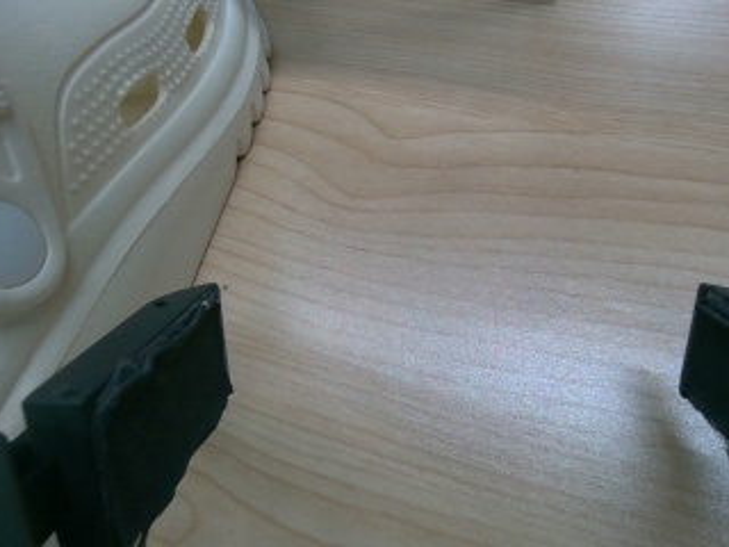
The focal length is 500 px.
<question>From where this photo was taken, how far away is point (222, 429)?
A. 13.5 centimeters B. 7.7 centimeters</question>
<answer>A.</answer>
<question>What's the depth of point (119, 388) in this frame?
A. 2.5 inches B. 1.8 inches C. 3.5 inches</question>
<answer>A.</answer>
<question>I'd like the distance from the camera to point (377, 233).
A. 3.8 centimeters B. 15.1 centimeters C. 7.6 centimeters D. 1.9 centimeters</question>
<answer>B.</answer>
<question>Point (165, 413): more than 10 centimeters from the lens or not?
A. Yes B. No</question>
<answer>B.</answer>
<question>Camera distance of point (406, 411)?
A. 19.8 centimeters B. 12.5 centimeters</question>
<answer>B.</answer>
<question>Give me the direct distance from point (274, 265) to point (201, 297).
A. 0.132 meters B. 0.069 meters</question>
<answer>B.</answer>
